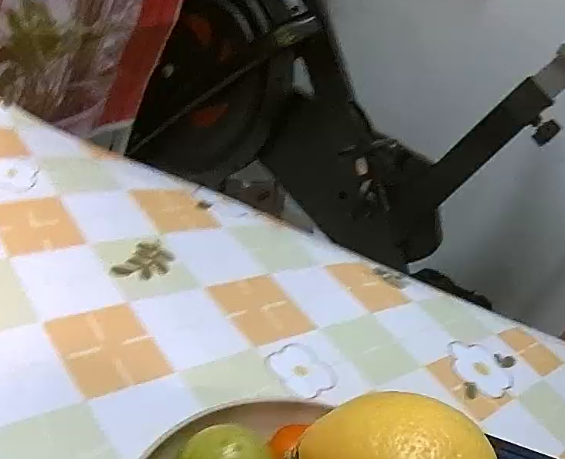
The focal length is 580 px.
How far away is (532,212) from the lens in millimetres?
1189

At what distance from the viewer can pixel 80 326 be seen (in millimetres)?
296

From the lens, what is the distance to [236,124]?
1.151 metres

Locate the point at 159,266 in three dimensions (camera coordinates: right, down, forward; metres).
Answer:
(-0.078, 0.021, 0.362)

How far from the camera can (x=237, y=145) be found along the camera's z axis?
1.165 m

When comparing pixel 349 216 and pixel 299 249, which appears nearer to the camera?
pixel 299 249

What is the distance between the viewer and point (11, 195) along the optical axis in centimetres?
36.1

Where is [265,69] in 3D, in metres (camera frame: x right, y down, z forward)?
(-0.041, -0.306, 1.078)

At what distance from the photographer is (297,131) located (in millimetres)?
1131

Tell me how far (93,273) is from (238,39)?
837 mm

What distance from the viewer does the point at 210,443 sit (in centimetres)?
21.1

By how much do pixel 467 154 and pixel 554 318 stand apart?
0.536 meters

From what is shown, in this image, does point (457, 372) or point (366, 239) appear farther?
point (366, 239)

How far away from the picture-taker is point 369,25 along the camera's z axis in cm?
126.0

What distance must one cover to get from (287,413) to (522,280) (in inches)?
44.07

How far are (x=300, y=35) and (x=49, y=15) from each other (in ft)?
1.487

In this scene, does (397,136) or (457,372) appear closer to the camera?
(457,372)

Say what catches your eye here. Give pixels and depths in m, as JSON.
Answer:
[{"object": "pale bowl", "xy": [159, 447], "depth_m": 0.222}, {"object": "checked tablecloth", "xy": [28, 297], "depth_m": 0.297}]
